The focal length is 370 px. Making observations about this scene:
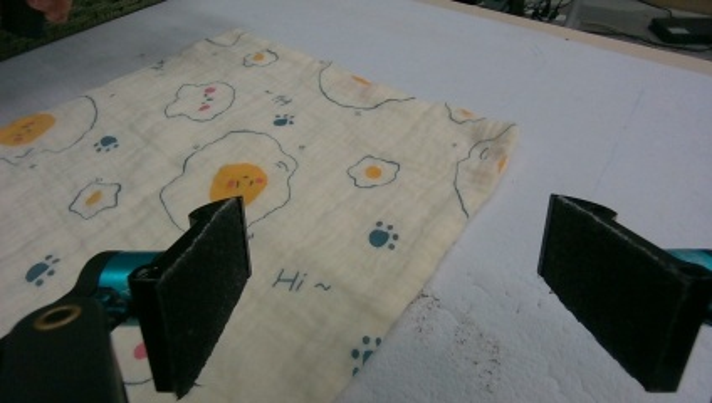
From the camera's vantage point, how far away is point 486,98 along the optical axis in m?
0.261

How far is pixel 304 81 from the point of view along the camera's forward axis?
28.6cm

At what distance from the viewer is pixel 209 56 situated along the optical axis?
1.056 feet

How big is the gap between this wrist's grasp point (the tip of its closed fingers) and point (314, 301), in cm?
6.7

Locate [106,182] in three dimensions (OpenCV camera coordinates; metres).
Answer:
(-0.150, -0.011, 0.218)

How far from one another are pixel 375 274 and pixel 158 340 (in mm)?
114

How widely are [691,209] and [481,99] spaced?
0.135 metres

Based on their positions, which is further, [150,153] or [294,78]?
[294,78]

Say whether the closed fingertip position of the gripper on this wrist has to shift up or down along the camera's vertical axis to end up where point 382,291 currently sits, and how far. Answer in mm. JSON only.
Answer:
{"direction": "down", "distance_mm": 34}

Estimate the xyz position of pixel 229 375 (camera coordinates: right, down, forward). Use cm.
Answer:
(-4.9, 6.8, 14.1)

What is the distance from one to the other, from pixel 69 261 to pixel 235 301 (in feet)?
0.466

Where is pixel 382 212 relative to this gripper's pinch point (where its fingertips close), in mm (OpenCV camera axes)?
(5, 0, 82)

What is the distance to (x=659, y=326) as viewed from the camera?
0.206 feet

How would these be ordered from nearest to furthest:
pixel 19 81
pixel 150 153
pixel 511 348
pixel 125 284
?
1. pixel 125 284
2. pixel 511 348
3. pixel 150 153
4. pixel 19 81

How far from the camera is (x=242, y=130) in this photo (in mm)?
247

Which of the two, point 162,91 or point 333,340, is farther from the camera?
point 162,91

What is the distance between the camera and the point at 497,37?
32.4 centimetres

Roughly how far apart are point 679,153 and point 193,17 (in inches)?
17.09

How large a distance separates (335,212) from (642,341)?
14.5 cm

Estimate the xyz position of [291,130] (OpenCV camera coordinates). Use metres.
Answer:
(-0.043, -0.047, 0.245)

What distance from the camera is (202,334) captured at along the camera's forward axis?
7.5 cm

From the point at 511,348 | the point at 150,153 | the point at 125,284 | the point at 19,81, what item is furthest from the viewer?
the point at 19,81

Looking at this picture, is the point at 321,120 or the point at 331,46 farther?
the point at 331,46

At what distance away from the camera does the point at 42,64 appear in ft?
1.067

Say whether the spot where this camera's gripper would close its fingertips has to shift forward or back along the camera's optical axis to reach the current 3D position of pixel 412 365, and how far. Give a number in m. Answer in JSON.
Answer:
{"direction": "forward", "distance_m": 0.029}

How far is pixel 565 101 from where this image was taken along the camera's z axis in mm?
256

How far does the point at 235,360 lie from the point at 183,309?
0.089 m
